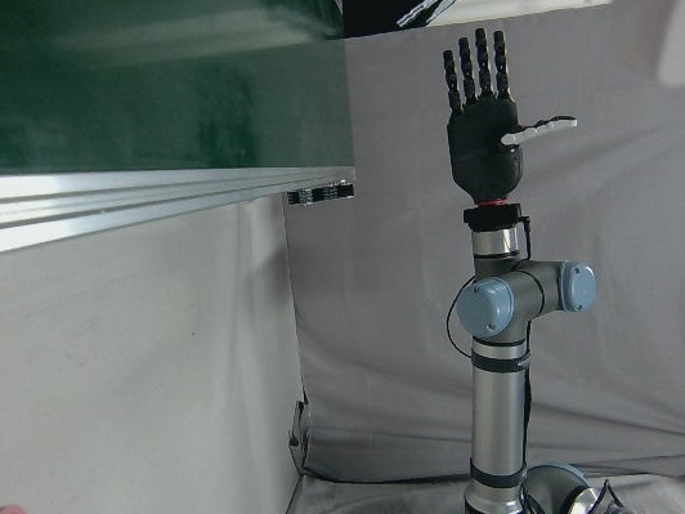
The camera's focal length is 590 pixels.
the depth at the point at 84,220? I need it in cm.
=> By my estimate, the point at 84,220 is 17.5 cm from the camera.
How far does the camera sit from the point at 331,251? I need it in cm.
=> The point at 331,251 lies at roughly 133.3 cm from the camera.
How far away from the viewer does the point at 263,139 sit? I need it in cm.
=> In camera coordinates, the point at 263,139 has a depth of 40.1 cm.
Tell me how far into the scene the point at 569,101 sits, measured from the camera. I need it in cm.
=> The distance from the camera to the point at 569,101 is 121.3 cm.
